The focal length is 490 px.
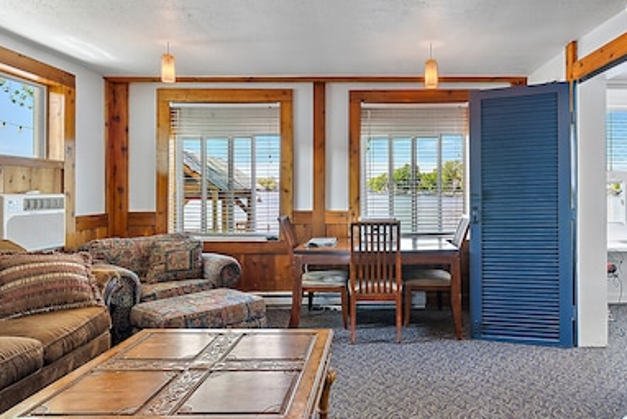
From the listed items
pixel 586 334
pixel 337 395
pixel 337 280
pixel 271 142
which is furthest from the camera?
pixel 271 142

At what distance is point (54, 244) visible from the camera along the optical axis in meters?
4.36

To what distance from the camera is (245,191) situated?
5.27 m

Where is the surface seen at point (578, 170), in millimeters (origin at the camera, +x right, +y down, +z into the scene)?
(2024, -301, 3508)

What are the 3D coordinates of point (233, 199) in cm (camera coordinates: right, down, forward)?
(-81, -11, 530)

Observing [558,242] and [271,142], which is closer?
[558,242]

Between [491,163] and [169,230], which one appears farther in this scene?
[169,230]

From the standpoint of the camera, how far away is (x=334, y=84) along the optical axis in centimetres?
507

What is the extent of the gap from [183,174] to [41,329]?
2.84 m

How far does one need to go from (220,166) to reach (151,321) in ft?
7.48

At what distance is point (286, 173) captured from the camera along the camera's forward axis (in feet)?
16.8

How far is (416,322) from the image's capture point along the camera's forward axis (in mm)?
4404

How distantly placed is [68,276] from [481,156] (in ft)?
9.86

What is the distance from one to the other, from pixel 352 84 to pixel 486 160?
1819 mm

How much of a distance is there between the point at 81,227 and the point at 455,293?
11.3 feet

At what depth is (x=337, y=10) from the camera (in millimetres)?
3087

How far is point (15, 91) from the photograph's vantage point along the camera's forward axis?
424 cm

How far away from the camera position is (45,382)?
2.59m

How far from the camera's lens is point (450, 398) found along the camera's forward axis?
8.94 ft

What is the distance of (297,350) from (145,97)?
3.93 metres

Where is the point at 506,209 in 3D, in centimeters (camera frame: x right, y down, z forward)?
(154, 0, 374)

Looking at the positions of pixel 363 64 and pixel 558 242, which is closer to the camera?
pixel 558 242

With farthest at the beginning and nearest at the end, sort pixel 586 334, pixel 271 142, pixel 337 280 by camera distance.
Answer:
pixel 271 142
pixel 337 280
pixel 586 334
